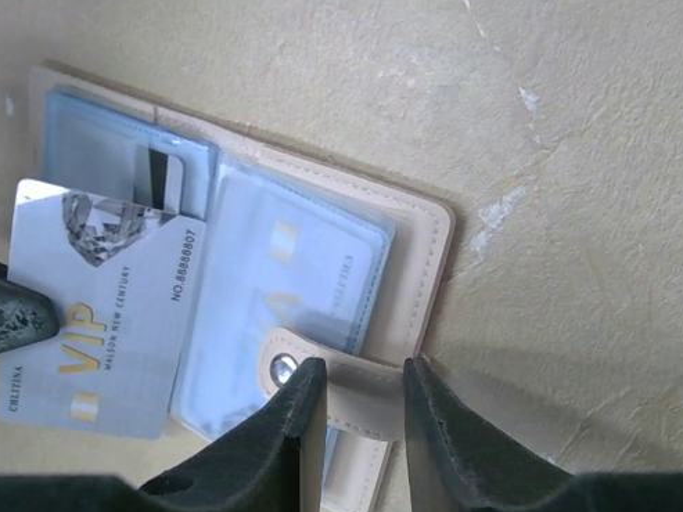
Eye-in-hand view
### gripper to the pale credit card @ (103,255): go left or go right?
left

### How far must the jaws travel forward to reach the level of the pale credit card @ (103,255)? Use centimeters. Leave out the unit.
4.4

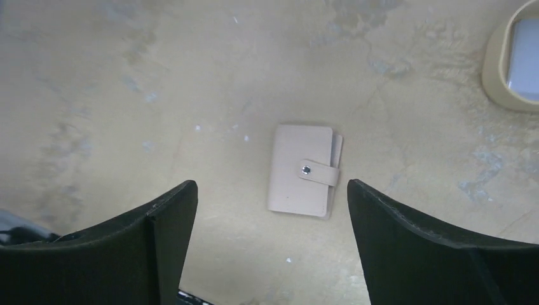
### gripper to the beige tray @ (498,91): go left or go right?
right

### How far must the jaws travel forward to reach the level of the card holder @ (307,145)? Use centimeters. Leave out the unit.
13.1

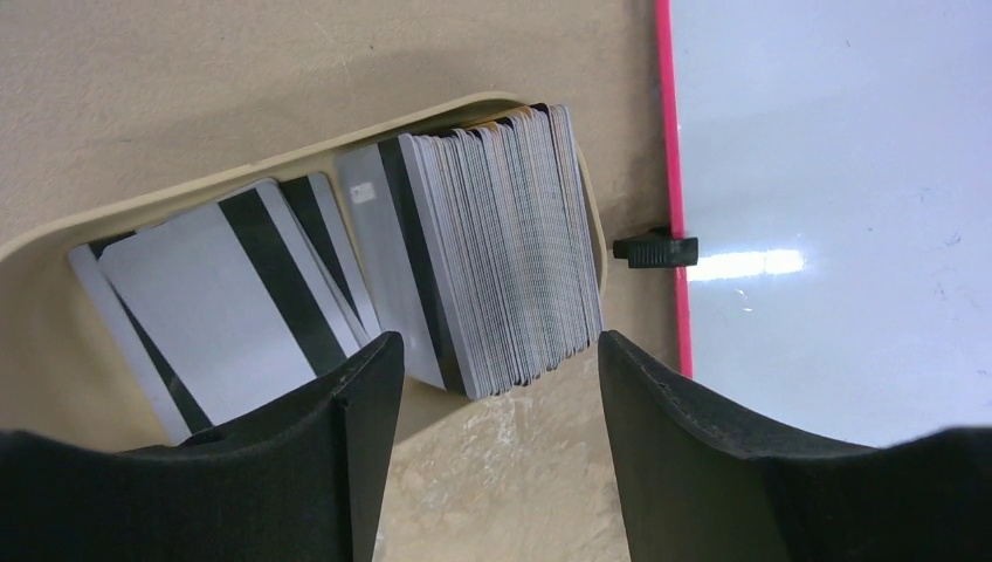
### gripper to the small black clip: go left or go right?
right

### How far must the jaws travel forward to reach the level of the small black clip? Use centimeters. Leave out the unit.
7.8

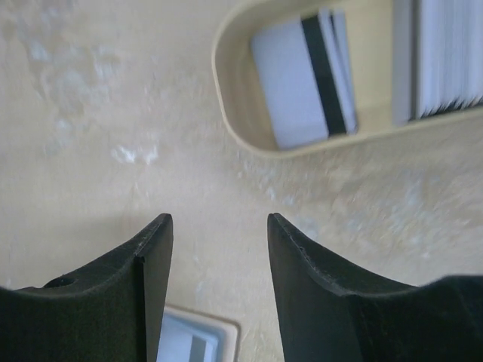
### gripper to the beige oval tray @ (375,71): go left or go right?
right

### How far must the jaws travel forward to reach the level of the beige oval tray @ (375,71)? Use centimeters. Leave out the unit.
12.2

